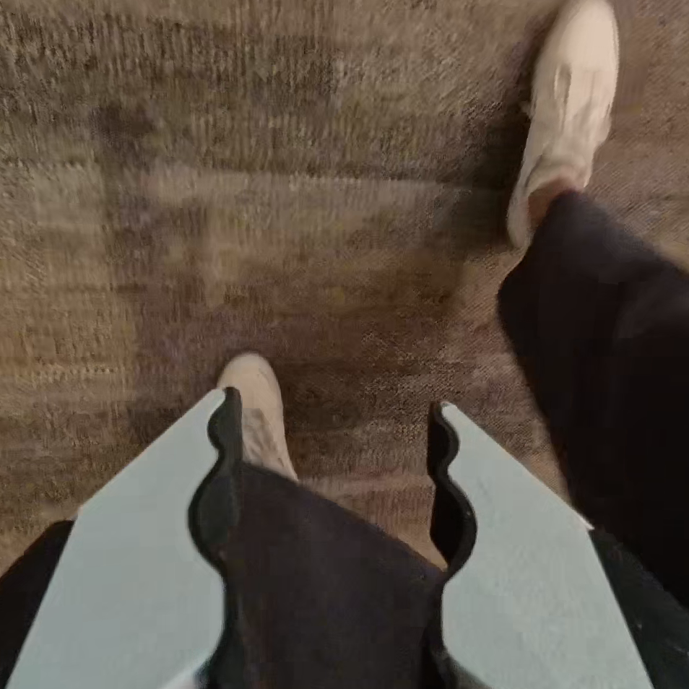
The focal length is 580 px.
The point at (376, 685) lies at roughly 24.4cm from the camera.
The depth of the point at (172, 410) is 85.8cm.
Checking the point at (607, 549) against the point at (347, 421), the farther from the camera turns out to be the point at (347, 421).
